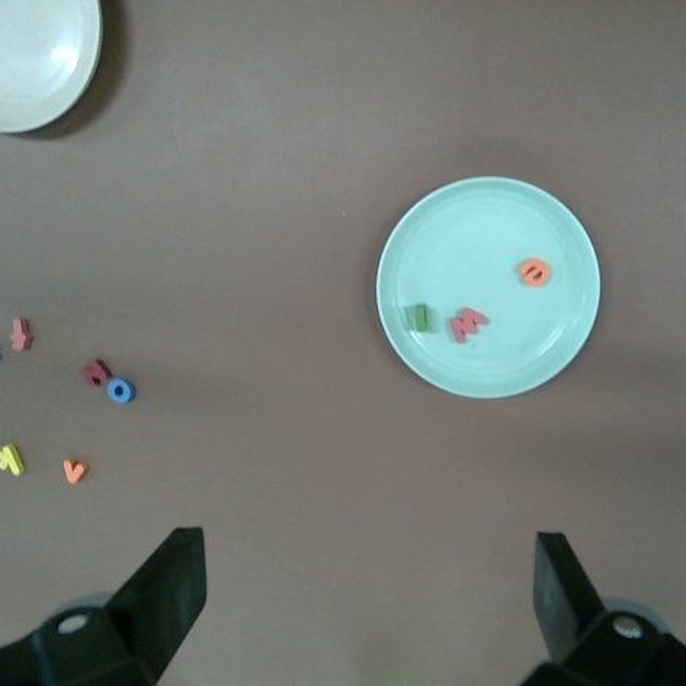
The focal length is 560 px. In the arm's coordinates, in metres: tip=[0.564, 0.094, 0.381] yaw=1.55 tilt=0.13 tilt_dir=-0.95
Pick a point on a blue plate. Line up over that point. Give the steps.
Blue plate: at (455, 250)
Where the gripper would land: (437, 326)
Gap right in the image ≈ 0.016 m
Gap up in the image ≈ 0.071 m
Image right, in the arm's axes = (cos(yaw), sin(yaw)) = (cos(1.55), sin(1.55)) = (0.021, 1.000)
Image up, in the arm's axes = (-sin(yaw), cos(yaw)) = (-1.000, 0.021)
Move = gap right · image right + gap up · image up = 0.016 · (0.021, 1.000) + 0.071 · (-1.000, 0.021) = (-0.071, 0.017) m
Goal = tip + move = (0.564, 0.094) + (-0.071, 0.017) = (0.493, 0.111) m
Distance to move = √((-0.071)² + 0.017²) = 0.073 m
Lined up before moving (within 0.02 m)? 0.073 ≥ 0.02, so no
